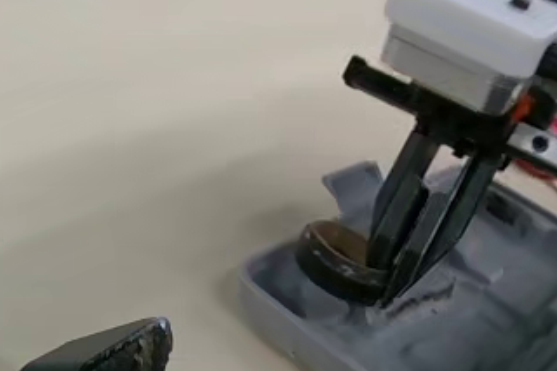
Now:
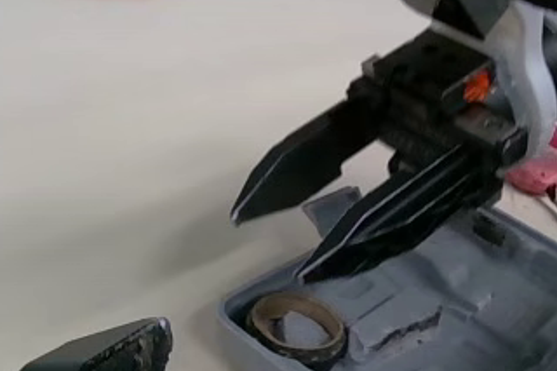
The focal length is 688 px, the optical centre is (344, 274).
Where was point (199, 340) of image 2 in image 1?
[223, 303]
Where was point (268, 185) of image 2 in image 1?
moved
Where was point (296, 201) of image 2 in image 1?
moved
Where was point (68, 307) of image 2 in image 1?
[97, 266]
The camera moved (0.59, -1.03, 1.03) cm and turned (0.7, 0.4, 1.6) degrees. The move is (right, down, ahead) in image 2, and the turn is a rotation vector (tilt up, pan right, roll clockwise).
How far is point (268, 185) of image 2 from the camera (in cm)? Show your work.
Same point in image 1: it moved, so can't triangulate
Depth by eye ≈ 25.8 cm
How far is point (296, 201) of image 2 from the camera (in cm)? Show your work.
Same point in image 1: it moved, so can't triangulate
Depth by eye ≈ 27.4 cm
